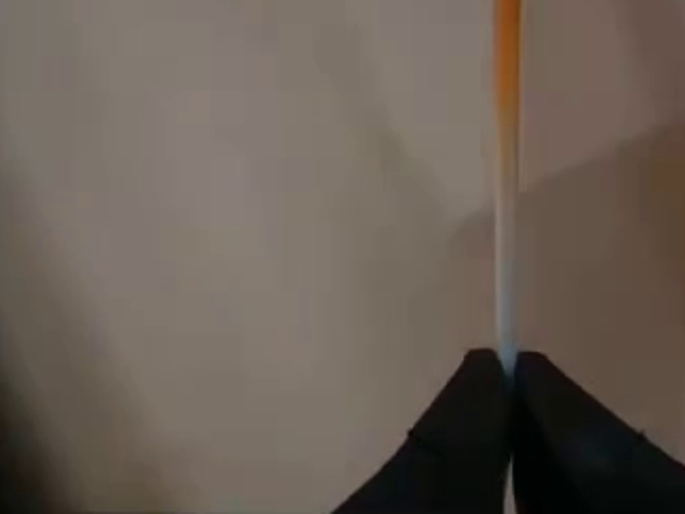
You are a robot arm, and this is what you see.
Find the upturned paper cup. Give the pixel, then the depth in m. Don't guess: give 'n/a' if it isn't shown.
n/a
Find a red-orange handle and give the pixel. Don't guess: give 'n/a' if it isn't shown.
[509, 15]
